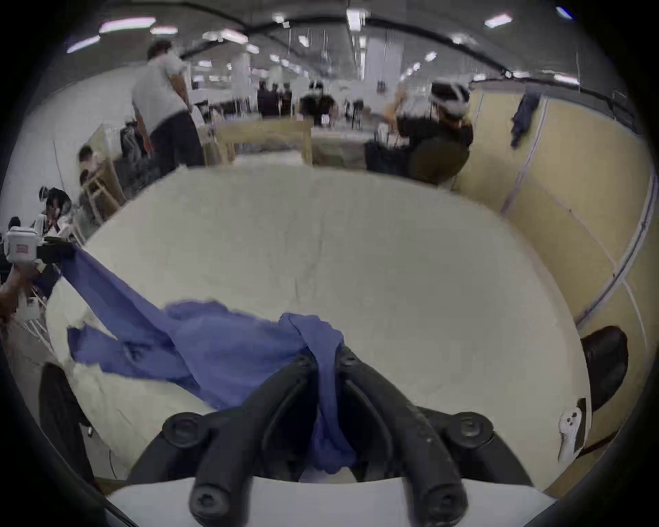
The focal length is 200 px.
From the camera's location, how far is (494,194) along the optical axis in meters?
1.168

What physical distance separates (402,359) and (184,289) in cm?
42.1

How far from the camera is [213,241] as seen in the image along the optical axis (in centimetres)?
42.9

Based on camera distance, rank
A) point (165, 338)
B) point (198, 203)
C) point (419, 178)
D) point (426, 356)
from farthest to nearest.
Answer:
point (419, 178) → point (198, 203) → point (426, 356) → point (165, 338)

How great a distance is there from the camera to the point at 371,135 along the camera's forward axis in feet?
6.065

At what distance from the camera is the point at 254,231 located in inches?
18.15

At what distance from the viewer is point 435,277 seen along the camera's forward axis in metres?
0.387

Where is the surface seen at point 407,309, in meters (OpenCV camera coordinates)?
(0.139, 0.082, 0.328)

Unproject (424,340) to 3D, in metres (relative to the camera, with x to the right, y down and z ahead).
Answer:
(0.158, 0.127, 0.284)

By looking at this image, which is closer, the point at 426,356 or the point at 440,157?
the point at 426,356

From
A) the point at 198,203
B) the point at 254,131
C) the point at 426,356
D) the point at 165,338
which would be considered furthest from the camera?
the point at 254,131

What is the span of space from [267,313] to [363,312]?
0.163 metres

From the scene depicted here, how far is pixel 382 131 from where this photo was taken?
163.2 centimetres

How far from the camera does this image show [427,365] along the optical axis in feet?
0.833

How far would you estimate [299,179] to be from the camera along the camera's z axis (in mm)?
716

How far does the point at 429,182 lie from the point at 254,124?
1.136m

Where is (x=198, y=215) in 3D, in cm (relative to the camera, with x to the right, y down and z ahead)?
(-41.2, -15.1, 51.0)

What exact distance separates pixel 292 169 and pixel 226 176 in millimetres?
310

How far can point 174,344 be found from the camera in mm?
161

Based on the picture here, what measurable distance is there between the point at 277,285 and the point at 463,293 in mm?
388

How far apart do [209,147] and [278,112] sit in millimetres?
2596

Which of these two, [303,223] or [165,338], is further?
[303,223]

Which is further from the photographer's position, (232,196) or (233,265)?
(232,196)
